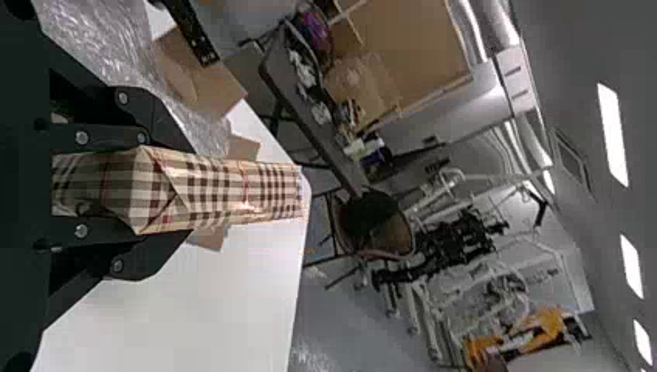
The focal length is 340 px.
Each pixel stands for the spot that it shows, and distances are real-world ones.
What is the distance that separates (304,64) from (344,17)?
71.59 inches

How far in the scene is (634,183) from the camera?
3387 mm

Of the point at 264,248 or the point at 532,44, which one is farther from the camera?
the point at 532,44

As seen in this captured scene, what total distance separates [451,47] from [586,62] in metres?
1.256

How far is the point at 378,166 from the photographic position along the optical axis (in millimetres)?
5014

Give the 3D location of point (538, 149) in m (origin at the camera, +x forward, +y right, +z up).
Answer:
(4.694, 2.873, 0.490)

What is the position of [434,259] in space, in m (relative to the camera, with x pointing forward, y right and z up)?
(3.187, 0.956, -0.714)

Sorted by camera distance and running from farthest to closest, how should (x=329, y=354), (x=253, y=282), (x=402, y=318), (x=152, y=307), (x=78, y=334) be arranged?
(x=402, y=318), (x=329, y=354), (x=253, y=282), (x=152, y=307), (x=78, y=334)

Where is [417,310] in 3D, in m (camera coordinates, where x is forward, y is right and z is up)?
(4.180, 1.043, -1.576)

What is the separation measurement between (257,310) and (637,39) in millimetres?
3193

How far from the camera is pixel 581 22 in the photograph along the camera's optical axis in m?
2.912

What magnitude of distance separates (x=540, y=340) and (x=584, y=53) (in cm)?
426.9

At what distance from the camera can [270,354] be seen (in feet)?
1.801

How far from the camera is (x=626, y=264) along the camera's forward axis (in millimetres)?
4560

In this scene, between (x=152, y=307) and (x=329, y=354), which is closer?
(x=152, y=307)

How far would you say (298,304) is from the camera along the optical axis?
2.186 meters

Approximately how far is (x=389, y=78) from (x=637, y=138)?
2.620 m

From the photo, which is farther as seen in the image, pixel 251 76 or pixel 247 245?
pixel 251 76

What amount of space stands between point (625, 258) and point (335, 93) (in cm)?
500.7

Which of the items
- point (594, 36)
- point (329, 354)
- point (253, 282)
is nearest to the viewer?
point (253, 282)

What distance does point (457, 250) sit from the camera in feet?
10.093

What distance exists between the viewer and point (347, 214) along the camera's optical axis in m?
2.170

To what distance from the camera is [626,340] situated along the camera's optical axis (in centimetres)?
644.5
